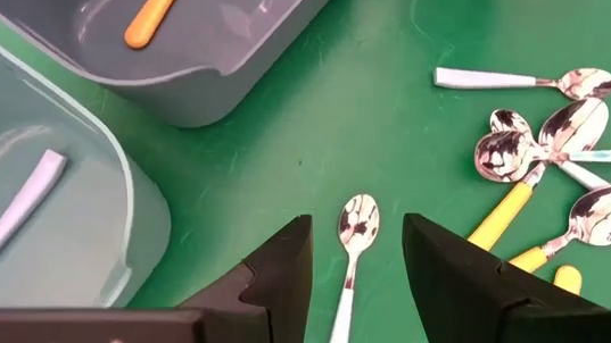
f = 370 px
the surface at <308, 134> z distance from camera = 0.293 m.
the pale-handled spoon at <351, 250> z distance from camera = 0.271 m.
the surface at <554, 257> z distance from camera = 0.275 m.
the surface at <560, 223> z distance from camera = 0.281 m.
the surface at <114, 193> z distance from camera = 0.271 m.
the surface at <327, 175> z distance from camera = 0.286 m.
